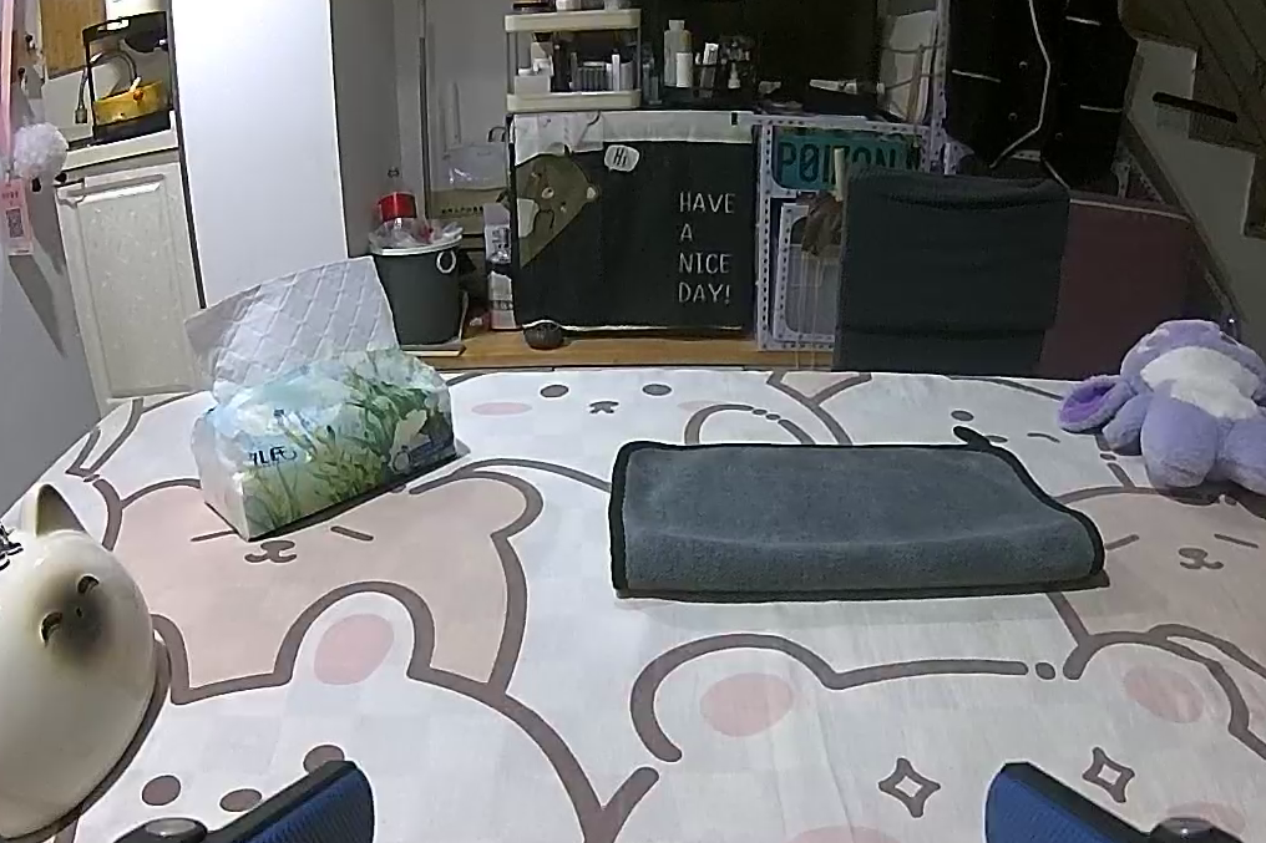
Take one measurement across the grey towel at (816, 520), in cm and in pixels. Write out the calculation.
Real span ≈ 29.7 cm
Opposite edges: (611, 521), (1088, 519)
Apparent span = sqrt((1088 - 611)^2 + (521 - 519)^2) = 477 px
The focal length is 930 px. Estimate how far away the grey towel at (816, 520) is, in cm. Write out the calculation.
Distance from the camera = focal length * real span / apparent span = 930 * 29.7 / 477 = 57.9 cm
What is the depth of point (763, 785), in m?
0.406
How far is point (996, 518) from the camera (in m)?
0.583
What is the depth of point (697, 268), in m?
2.291
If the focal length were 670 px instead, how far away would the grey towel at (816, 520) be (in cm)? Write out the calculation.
Distance from the camera = focal length * real span / apparent span = 670 * 29.7 / 477 = 41.7 cm
